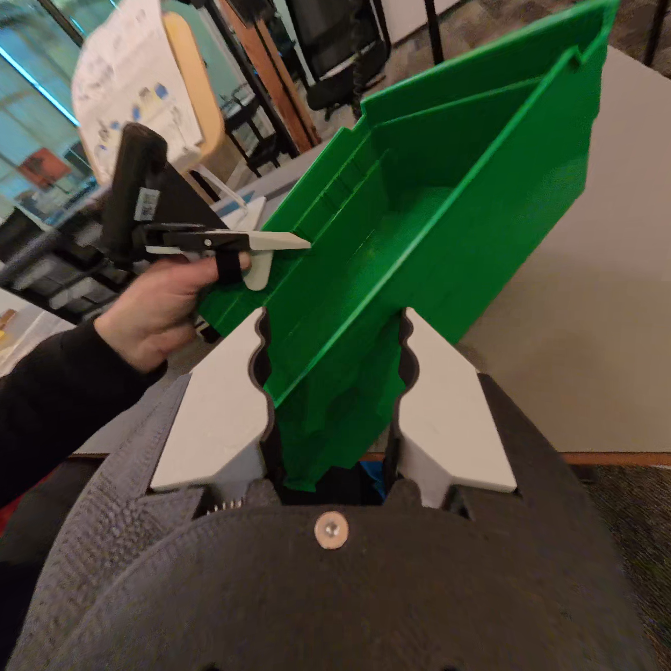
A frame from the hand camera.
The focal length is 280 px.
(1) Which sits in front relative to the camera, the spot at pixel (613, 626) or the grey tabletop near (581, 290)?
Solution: the spot at pixel (613, 626)
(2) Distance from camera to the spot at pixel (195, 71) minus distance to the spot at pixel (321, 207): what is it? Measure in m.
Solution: 0.192 m
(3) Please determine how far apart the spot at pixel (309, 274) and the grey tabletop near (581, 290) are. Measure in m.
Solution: 0.245 m
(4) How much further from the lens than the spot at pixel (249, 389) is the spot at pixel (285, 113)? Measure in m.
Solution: 2.402 m
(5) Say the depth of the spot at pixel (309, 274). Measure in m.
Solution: 0.318 m
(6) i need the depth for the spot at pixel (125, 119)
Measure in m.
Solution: 0.558 m
